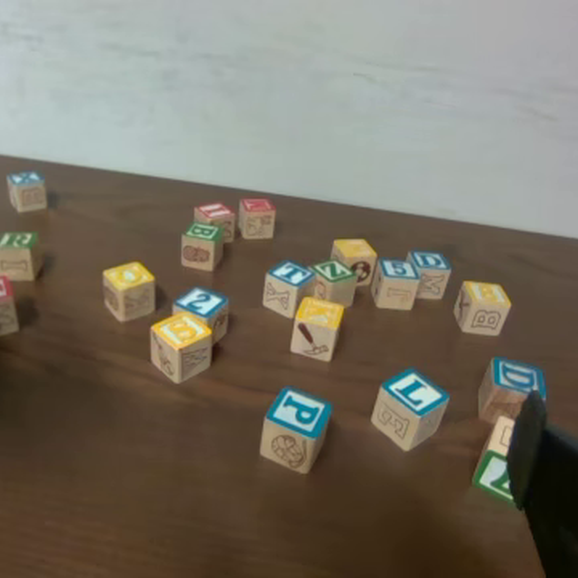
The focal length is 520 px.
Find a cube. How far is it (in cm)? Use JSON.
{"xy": [294, 427], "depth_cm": 27.9}
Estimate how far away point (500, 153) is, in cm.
55.5
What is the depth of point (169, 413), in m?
0.321
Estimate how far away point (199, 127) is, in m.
0.598
